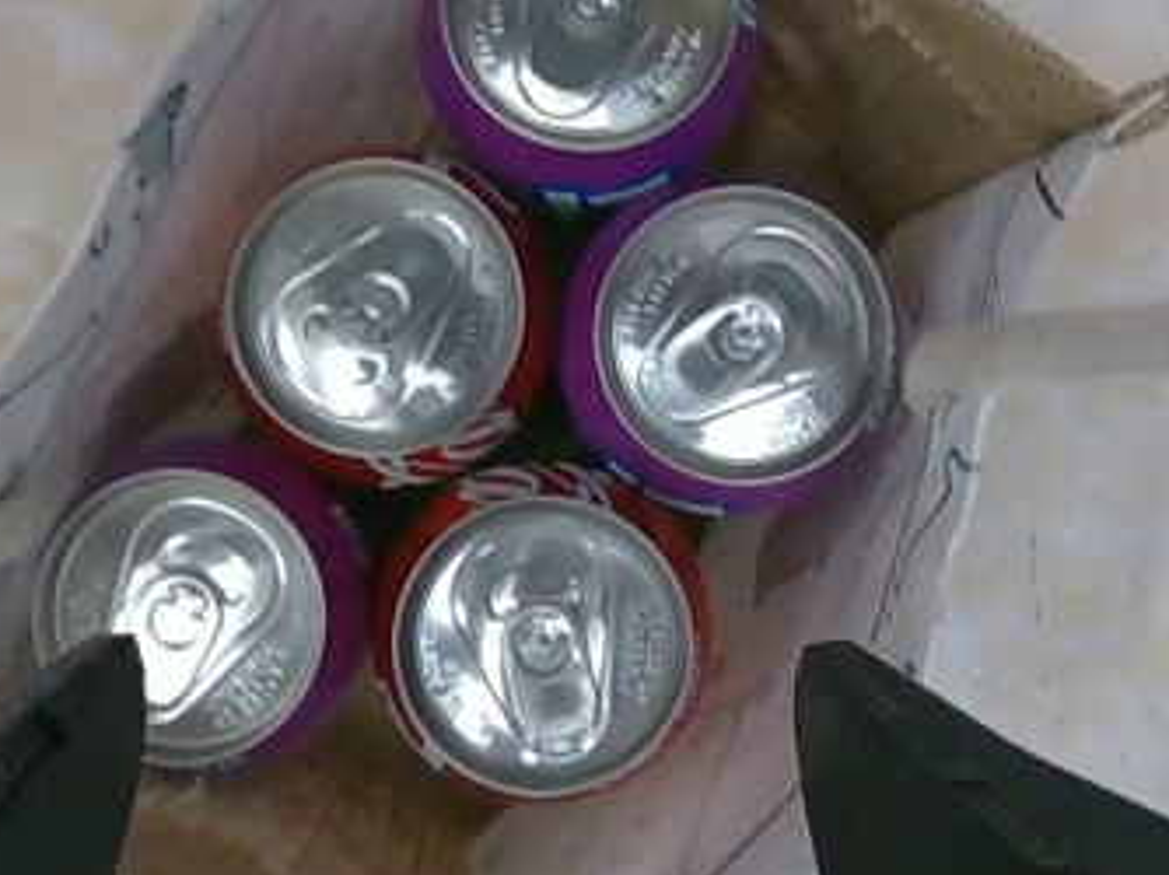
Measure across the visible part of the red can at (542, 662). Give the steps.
Actual span ≈ 6.0 cm
Edge pixels: (542, 467), (542, 799)
Apparent span = 799 − 467 = 332 px
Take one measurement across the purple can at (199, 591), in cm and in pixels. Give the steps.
Actual span ≈ 6.0 cm
Edge pixels: (96, 491), (328, 715)
Apparent span = √((328 − 96)² + (715 − 491)²) = 322 px
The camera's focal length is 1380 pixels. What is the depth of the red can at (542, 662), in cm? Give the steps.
Depth = focal length × actual span / apparent span = 1380 × 6.0 / 332 = 24.9 cm
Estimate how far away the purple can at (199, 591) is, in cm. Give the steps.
Depth = focal length × actual span / apparent span = 1380 × 6.0 / 322 = 25.7 cm
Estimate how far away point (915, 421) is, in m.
0.241
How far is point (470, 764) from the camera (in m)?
0.247
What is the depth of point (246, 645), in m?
0.252
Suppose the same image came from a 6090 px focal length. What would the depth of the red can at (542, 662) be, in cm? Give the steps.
Depth = focal length × actual span / apparent span = 6090 × 6.0 / 332 = 110.1 cm
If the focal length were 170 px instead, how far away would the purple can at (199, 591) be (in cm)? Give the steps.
Depth = focal length × actual span / apparent span = 170 × 6.0 / 322 = 3.2 cm
